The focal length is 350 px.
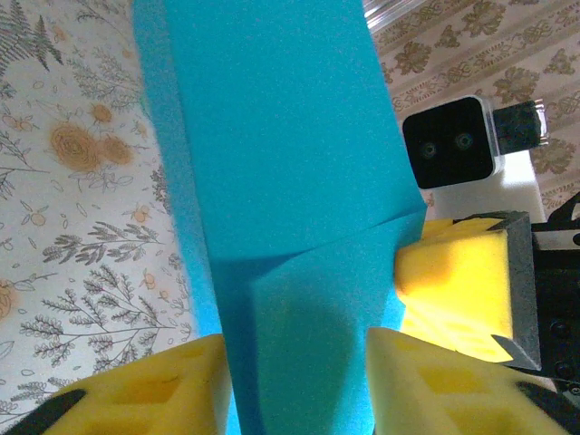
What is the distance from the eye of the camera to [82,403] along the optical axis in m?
0.061

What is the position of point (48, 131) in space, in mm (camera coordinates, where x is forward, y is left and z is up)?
(282, 197, 70)

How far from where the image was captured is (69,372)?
0.229m

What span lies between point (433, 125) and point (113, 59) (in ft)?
1.163

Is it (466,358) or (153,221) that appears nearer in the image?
(466,358)

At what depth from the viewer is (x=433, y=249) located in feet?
0.367

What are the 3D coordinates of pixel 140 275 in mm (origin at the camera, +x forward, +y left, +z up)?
(307, 133, -50)

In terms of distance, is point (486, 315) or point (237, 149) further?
point (486, 315)

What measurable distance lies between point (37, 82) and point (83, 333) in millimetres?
209

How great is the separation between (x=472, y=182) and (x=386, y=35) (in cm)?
65.7

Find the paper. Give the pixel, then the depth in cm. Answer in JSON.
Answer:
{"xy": [290, 227], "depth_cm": 8.5}

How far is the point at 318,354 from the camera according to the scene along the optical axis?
0.087 metres

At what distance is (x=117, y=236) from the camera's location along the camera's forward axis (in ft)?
0.987

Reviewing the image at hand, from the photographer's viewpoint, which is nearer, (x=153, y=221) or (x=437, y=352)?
(x=437, y=352)

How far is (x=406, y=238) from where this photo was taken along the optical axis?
12.2cm

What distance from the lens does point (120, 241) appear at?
30.3cm

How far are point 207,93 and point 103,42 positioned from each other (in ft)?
1.276

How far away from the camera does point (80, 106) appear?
12.51 inches
